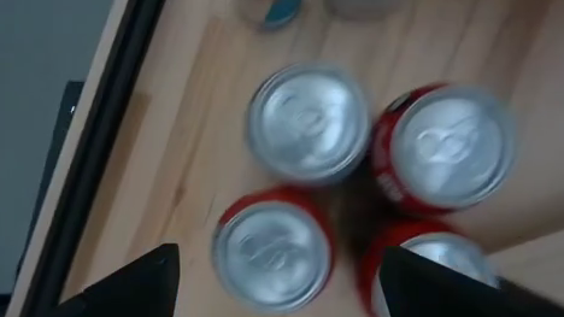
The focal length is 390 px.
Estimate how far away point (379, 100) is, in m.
0.292
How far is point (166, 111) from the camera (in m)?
0.307
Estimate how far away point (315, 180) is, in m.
0.183
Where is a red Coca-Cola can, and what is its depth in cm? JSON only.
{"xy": [445, 142], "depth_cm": 17.2}
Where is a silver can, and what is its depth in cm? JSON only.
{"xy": [445, 247], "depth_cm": 17.5}
